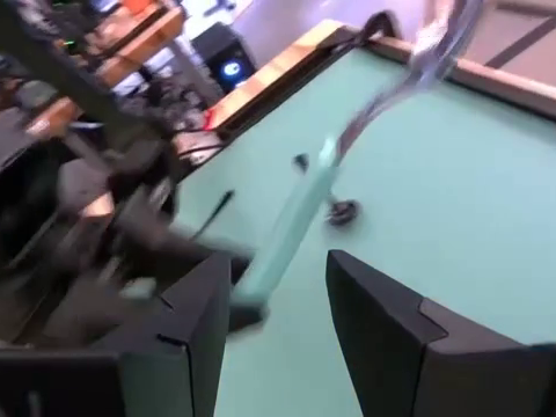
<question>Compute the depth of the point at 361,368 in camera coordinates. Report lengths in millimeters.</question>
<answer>85 mm.</answer>
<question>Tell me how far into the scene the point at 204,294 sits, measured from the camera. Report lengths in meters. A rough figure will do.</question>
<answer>0.08 m.</answer>
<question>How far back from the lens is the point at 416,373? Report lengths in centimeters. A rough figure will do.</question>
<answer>6 cm.</answer>
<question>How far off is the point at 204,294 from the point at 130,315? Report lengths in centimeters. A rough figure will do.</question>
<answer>9 cm.</answer>
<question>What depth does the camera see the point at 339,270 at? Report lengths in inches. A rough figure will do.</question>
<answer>4 in.</answer>
